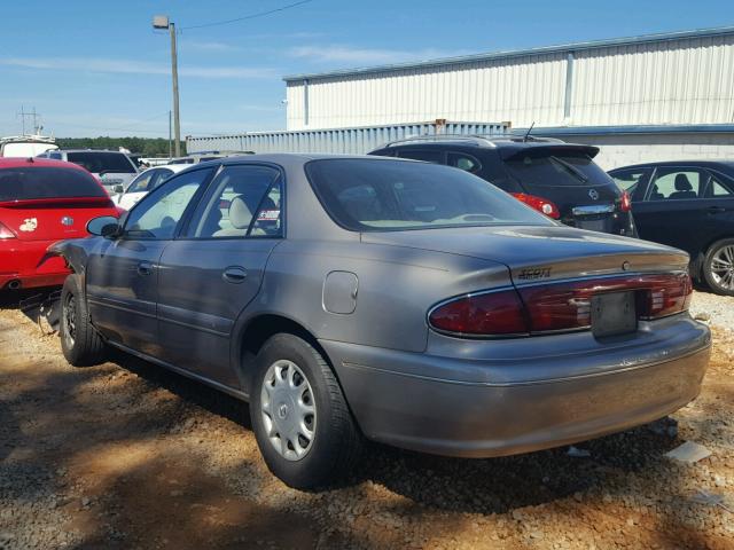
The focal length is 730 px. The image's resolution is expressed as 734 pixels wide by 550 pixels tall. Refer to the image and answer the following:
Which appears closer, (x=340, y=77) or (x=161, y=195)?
(x=161, y=195)

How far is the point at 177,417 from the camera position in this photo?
4492 mm

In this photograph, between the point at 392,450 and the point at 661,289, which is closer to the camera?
the point at 661,289

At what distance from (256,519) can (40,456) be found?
1.44 m

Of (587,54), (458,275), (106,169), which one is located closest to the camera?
(458,275)

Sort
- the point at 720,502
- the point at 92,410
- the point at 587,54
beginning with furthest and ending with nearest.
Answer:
the point at 587,54 → the point at 92,410 → the point at 720,502

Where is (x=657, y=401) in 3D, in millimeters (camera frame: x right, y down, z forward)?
(1263, 550, 3180)

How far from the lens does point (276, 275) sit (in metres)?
3.48

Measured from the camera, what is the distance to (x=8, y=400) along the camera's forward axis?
15.9 feet

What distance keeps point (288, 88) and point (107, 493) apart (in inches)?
1160

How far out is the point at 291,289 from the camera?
133 inches

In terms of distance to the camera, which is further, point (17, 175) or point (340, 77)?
point (340, 77)

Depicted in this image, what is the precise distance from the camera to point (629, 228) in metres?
7.47

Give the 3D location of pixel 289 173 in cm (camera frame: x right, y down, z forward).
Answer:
(-41, -53, 384)

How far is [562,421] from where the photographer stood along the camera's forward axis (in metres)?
2.85

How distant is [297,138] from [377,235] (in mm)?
16132

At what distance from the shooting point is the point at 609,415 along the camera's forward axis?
2.99m

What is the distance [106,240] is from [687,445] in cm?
398

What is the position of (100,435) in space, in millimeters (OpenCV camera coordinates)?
(-1531, 925, 4203)

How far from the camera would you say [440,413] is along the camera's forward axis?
9.20ft

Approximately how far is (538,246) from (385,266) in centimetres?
65

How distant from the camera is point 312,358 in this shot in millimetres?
3238

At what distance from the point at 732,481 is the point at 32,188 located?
22.0 ft
